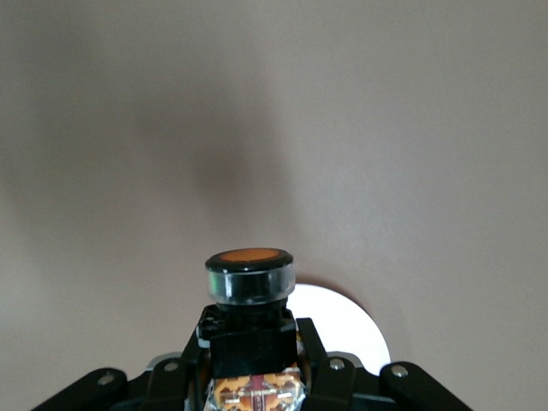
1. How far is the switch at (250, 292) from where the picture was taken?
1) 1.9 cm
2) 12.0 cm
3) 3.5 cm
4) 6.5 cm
2
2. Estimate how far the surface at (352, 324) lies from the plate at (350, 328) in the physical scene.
0.4 cm.
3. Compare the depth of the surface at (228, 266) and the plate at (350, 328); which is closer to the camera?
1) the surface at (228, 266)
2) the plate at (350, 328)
1
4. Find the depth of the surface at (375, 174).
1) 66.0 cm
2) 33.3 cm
2
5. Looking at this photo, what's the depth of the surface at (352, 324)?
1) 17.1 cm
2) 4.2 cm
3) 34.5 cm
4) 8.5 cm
3
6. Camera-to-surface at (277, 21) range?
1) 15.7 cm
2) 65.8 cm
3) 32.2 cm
3
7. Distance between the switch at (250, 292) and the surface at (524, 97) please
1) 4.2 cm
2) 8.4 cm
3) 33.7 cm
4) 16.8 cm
3
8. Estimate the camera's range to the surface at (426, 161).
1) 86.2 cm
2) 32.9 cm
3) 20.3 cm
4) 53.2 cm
2
